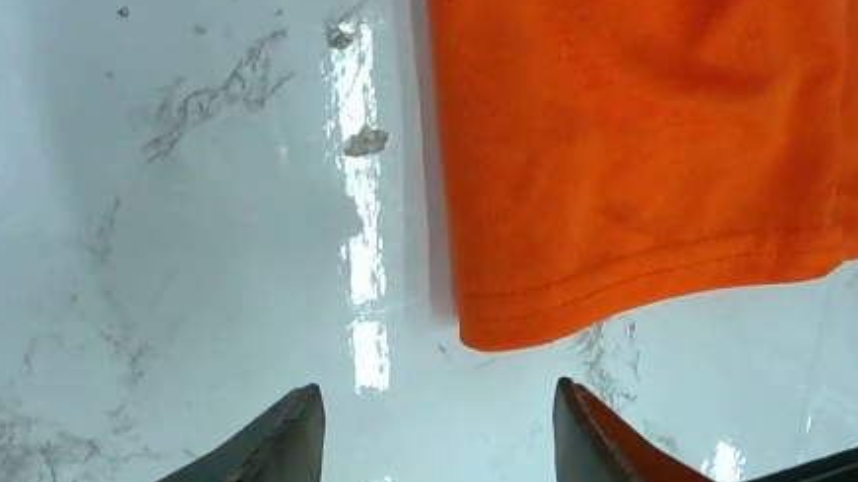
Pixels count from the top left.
> If we only count the gripper's forward direction, how far is the orange t-shirt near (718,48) from the fingertips?
101 millimeters
> Please report the left/right offset of the orange t-shirt from the gripper.
75 millimeters right
